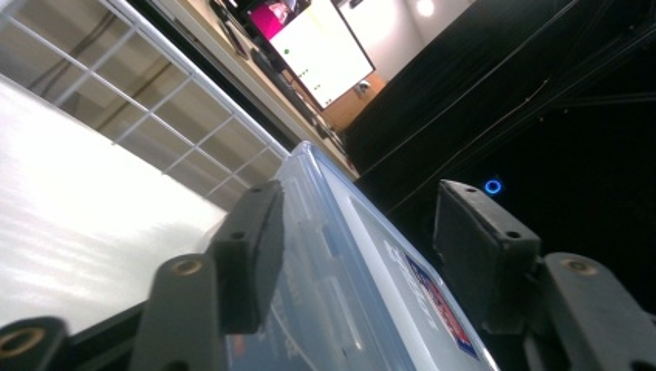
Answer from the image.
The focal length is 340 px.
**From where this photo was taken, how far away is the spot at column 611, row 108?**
116.5 cm.

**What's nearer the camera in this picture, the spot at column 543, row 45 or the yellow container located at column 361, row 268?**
I can't answer that: there isn't a yellow container in the photo.

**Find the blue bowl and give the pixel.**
I can't spot any blue bowl.

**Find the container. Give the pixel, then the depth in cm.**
column 348, row 285, 8.5 cm

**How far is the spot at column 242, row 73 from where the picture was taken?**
121.7 cm.

